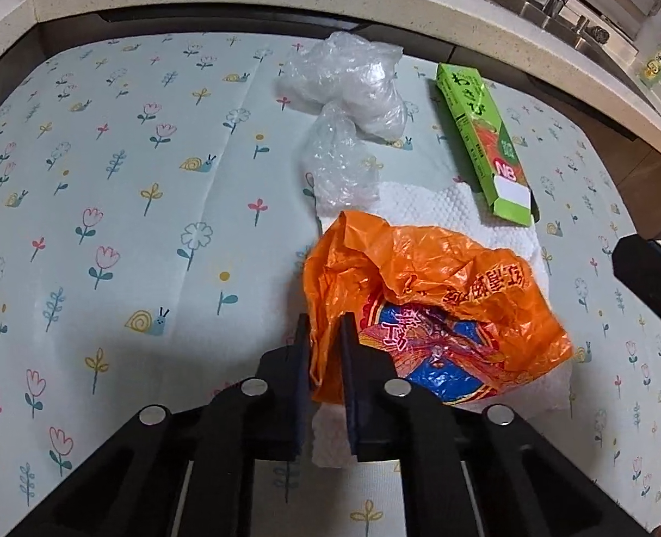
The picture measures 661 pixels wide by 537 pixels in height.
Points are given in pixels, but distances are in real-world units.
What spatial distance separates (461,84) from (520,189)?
11.2cm

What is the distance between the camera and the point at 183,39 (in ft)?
0.81

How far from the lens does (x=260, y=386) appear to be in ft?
0.27

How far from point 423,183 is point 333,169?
60 mm

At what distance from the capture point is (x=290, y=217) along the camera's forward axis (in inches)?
6.90

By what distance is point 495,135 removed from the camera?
0.21m

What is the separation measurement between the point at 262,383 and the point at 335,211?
11.7 cm

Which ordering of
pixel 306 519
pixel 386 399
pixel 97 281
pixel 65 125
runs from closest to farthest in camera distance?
pixel 386 399
pixel 306 519
pixel 97 281
pixel 65 125

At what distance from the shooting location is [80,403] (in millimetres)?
112

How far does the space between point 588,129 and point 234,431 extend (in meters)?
0.58

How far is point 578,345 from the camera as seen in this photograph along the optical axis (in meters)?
0.17

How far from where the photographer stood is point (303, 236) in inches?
6.77

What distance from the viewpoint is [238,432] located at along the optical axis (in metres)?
0.07

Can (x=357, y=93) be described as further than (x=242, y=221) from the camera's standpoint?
Yes

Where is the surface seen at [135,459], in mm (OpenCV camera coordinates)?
(-40, 42, 54)

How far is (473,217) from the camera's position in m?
0.20

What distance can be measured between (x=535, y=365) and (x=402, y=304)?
0.08m

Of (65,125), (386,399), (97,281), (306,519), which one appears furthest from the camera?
(65,125)

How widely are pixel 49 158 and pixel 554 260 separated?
364mm

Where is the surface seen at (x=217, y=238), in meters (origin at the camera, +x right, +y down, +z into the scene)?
(-0.057, -0.014, 0.162)

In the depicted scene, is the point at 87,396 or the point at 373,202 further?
the point at 373,202

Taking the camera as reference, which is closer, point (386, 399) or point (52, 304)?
point (386, 399)

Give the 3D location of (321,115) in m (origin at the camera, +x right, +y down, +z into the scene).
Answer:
(-0.006, -0.105, 0.213)
